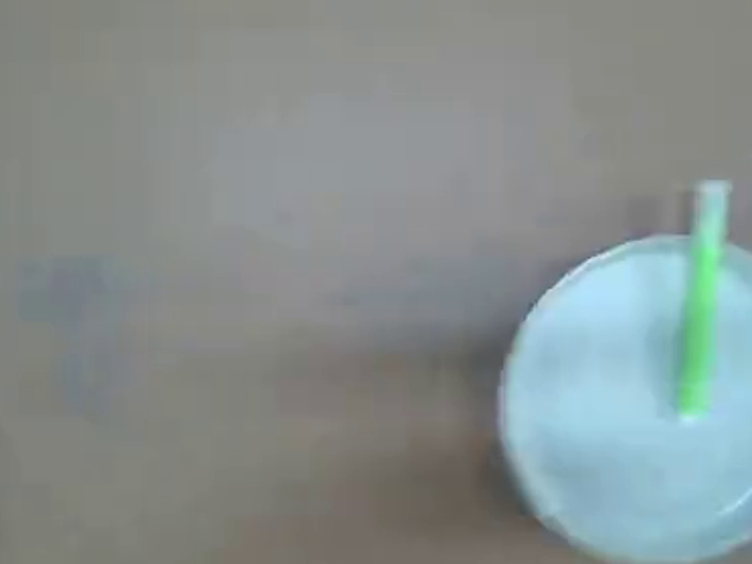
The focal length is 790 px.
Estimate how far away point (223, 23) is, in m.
0.42
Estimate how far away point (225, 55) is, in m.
0.42
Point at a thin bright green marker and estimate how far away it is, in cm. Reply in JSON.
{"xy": [700, 300], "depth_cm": 42.7}
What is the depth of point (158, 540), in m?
0.45
